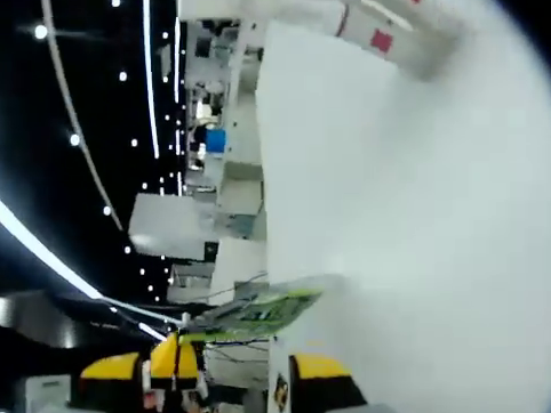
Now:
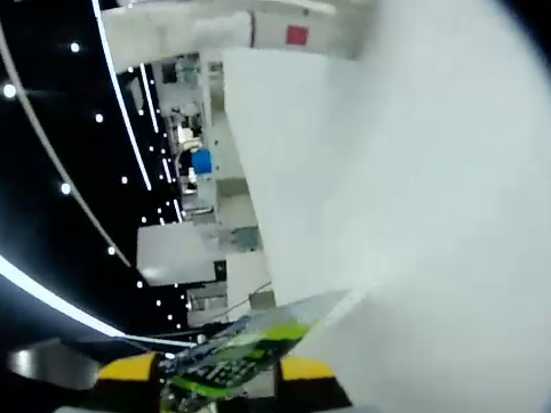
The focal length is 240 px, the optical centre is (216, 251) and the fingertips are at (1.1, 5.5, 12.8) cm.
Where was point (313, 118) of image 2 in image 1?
[361, 121]
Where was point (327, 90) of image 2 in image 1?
[384, 100]
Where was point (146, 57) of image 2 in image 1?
[220, 13]
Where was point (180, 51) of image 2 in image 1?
[235, 23]
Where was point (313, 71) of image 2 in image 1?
[373, 78]
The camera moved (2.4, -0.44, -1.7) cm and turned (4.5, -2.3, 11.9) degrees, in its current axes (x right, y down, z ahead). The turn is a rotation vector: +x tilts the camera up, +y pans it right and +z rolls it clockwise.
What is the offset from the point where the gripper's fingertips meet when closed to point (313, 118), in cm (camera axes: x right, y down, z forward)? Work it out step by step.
Same point in image 1: (361, 121)
Lens distortion: too large to triangulate
Depth ≈ 20.5 cm
Right of the camera ≈ 10.1 cm
Down from the camera ≈ -13.8 cm
Offset = (right, down, depth) - fingertips = (10.1, -13.8, 20.5) - (1.1, 5.5, 12.8) = (9.0, -19.3, 7.7) cm
Is that point where the fingertips would close? no
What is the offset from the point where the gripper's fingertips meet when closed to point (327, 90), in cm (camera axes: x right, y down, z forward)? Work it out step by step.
Same point in image 1: (384, 100)
Lens distortion: too large to triangulate
Depth ≈ 16.3 cm
Right of the camera ≈ 10.0 cm
Down from the camera ≈ -14.6 cm
Offset = (right, down, depth) - fingertips = (10.0, -14.6, 16.3) - (1.1, 5.5, 12.8) = (8.9, -20.1, 3.5) cm
Is that point where the fingertips would close? no
